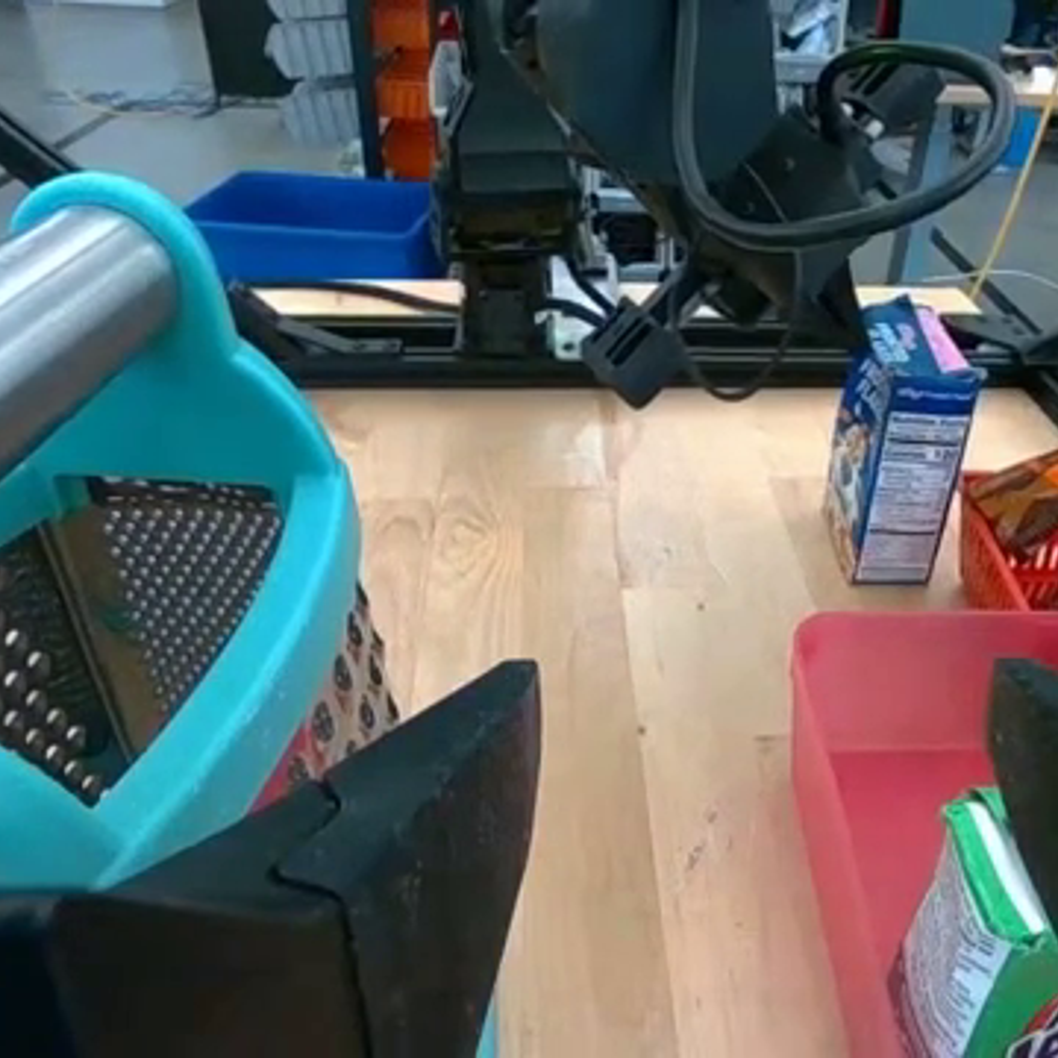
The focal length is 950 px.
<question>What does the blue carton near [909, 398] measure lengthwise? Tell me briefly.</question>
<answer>Roughly 13.0 cm.</answer>
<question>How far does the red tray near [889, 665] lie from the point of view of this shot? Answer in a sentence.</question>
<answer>It's roughly 36.2 cm from the lens.</answer>
